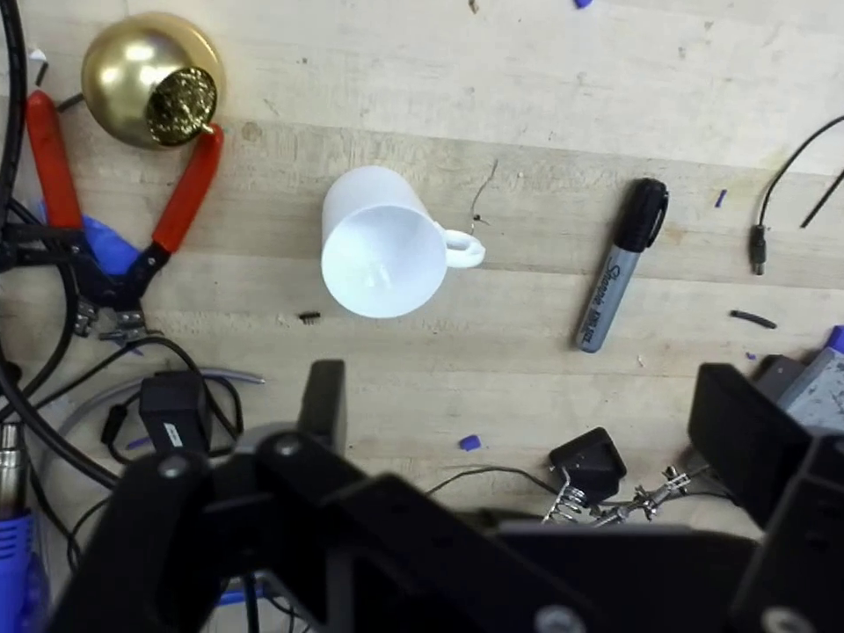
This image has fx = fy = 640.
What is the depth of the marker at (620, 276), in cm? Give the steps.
True size ≈ 13.7 cm
Opposite edges: (591, 352), (657, 180)
Size in the image = √((657 − 591)² + (352 − 180)²) = 184 px
Depth = focal length × true size ÷ size in the image = 640 × 13.7 ÷ 184 = 47.7 cm
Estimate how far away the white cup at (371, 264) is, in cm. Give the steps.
True size ≈ 7.6 cm
Opposite edges: (338, 304), (422, 204)
Size in the image = √((422 − 338)² + (304 − 204)²) = 131 px
Depth = focal length × true size ÷ size in the image = 640 × 7.6 ÷ 131 = 37.1 cm
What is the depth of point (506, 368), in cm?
52.7
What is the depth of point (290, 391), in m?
0.51
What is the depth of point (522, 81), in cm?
41.1
